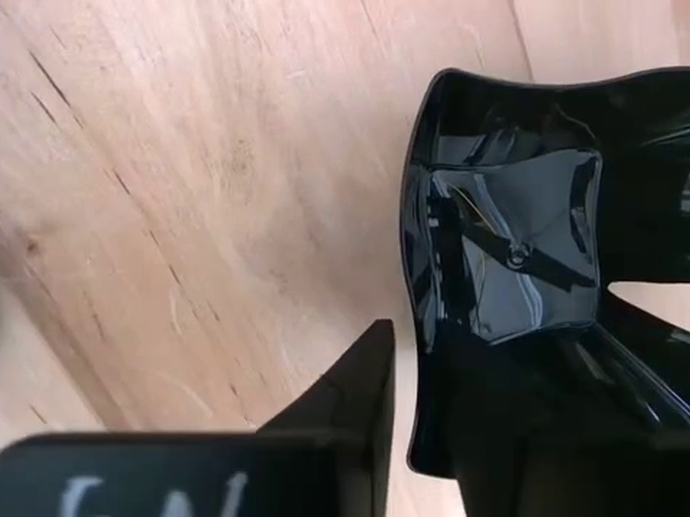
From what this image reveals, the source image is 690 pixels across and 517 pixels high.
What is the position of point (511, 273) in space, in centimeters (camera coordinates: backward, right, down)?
(-10.5, 3.8, 0.3)

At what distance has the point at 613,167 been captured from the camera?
0.328ft

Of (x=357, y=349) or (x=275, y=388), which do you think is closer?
(x=357, y=349)

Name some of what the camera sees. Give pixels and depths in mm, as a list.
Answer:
- glossy black wavy-edged mini plate (572, 259): 106 mm

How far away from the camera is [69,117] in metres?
0.098

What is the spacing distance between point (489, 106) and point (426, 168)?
1.9 cm

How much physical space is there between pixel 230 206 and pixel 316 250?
2.2cm

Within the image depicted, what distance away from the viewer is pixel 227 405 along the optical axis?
0.118m

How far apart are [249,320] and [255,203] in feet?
0.094

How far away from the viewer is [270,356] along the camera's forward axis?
0.117 metres

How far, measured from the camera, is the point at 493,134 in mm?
100

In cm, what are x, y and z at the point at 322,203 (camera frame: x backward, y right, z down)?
(-11.2, -0.5, -1.3)

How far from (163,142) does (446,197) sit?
0.205 ft

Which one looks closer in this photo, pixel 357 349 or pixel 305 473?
pixel 305 473

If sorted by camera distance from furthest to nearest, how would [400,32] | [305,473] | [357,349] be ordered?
[400,32]
[357,349]
[305,473]

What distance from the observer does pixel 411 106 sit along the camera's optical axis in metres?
0.111

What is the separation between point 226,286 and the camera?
112 millimetres

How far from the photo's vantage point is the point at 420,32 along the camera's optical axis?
0.352 ft
